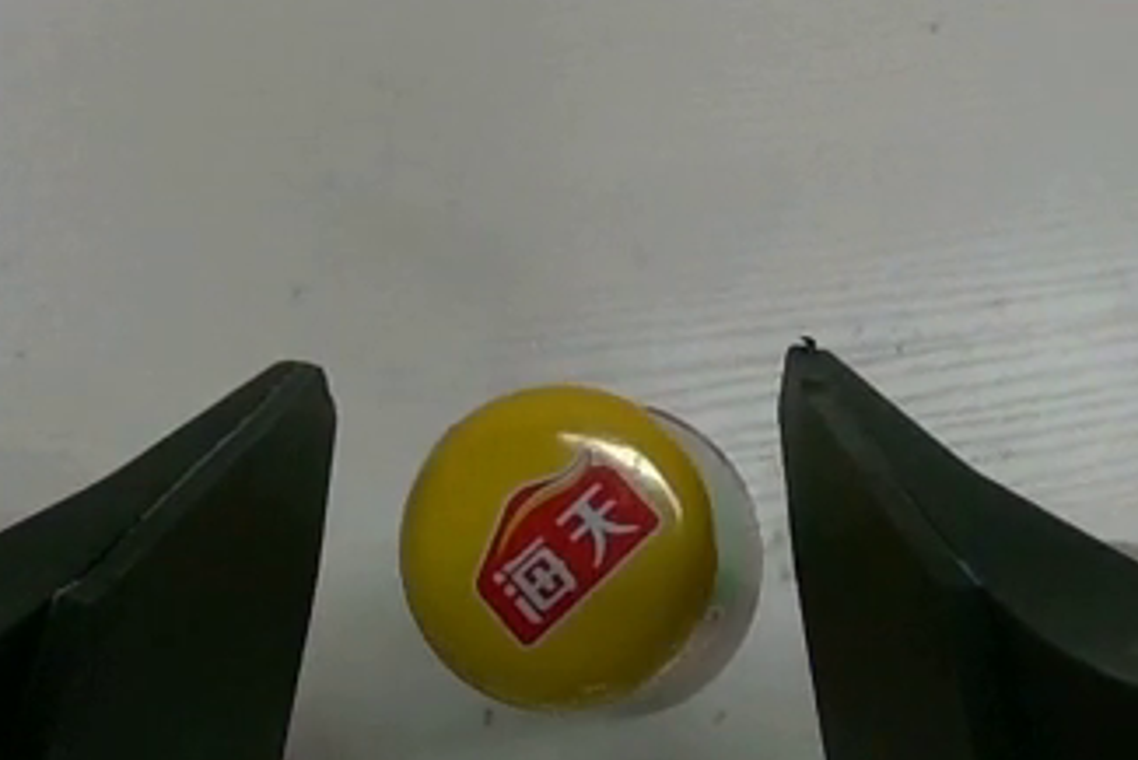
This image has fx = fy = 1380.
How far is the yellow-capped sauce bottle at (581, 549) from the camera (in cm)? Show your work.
Real size ≈ 3.2 cm
Edge pixels: (581, 387), (581, 705)
Size in pixels = 705 - 387 = 318 px
Distance = focal length · real size / size in pixels = 1380 · 3.2 / 318 = 13.9 cm
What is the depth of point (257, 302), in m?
0.344
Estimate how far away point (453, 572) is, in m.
0.141
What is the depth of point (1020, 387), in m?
0.329
